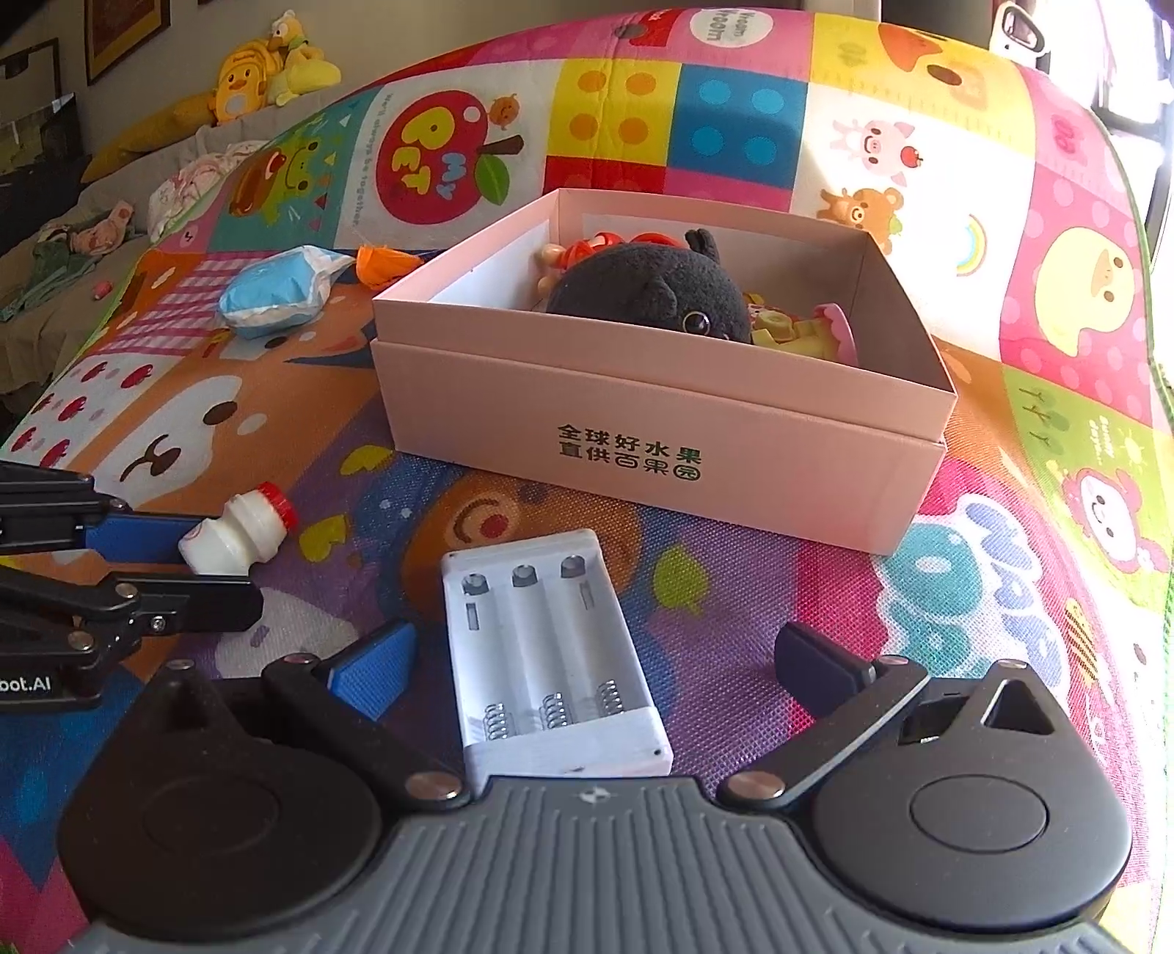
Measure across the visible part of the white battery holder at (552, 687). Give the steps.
Real size ≈ 4.7 cm
Edges: (453, 675), (634, 651)
Apparent size = √((634 − 453)² + (675 − 651)²) = 183 px
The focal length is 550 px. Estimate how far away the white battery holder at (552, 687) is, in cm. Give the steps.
Depth = focal length × real size / apparent size = 550 × 4.7 / 183 = 14.1 cm
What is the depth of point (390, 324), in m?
0.177
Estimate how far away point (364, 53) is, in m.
0.971
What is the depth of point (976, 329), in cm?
35.6
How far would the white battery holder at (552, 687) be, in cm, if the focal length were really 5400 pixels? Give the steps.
Depth = focal length × real size / apparent size = 5400 × 4.7 / 183 = 138.7 cm
